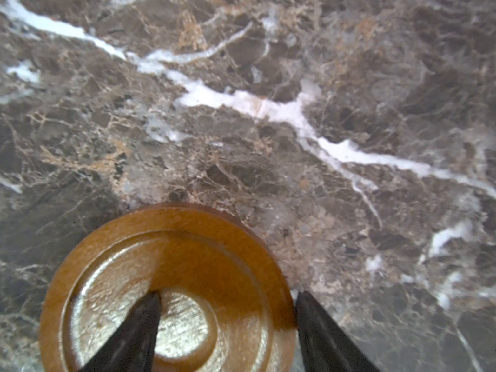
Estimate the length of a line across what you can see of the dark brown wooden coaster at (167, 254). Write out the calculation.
Real size ≈ 10.0 cm
Opposite edges: (49, 288), (289, 288)
Size in the image = 289 − 49 = 240 px
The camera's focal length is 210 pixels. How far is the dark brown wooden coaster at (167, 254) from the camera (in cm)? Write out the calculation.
Depth = focal length × real size / size in the image = 210 × 10.0 / 240 = 8.8 cm
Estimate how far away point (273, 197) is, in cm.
10.1
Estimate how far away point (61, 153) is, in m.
0.094
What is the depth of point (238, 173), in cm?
9.9
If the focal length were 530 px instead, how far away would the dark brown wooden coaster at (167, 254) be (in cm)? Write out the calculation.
Depth = focal length × real size / size in the image = 530 × 10.0 / 240 = 22.1 cm
